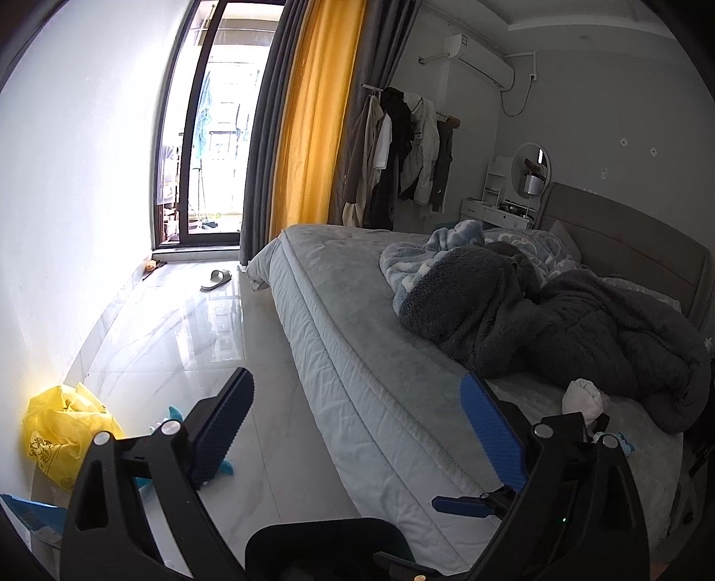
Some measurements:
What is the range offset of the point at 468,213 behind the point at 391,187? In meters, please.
approximately 0.59 metres
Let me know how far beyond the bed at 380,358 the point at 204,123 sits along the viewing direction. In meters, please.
approximately 1.07 metres
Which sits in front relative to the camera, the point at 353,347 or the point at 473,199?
the point at 353,347
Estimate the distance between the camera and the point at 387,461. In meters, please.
approximately 0.31 metres
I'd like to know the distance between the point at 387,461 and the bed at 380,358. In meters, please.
approximately 0.16 metres
